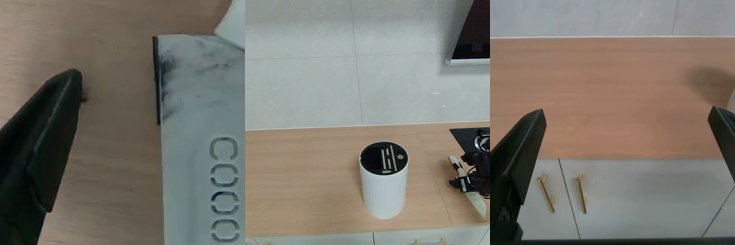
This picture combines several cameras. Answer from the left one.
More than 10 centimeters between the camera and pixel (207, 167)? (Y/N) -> Y.
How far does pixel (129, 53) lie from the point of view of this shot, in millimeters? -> Its depth is about 142 millimeters.
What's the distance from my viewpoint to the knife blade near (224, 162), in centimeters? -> I'd say 12.2 centimeters.
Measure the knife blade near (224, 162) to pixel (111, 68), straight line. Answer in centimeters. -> Best guess: 5.6 centimeters.
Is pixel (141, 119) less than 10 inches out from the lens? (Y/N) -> Y.
